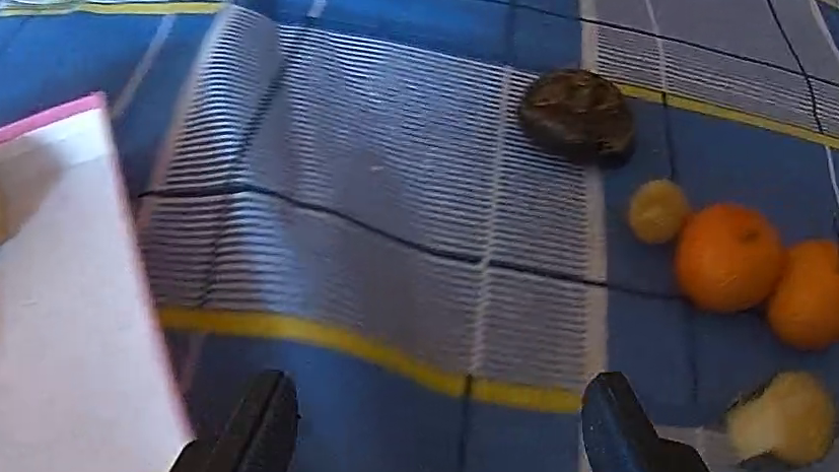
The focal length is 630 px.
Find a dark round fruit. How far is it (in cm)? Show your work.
Position in the image: (574, 113)
Endpoints: (526, 92), (634, 139)
Span in pixels = √((634 − 526)² + (139 − 92)²) = 118 px
Physical span ≈ 4.8 cm
Depth = focal length × physical span / span in pixels = 630 × 4.8 / 118 = 25.6 cm
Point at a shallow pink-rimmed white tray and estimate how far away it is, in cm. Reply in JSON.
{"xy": [33, 351], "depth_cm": 17.7}
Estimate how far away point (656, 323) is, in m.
0.213
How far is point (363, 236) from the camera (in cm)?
21.1
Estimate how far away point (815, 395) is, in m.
0.173
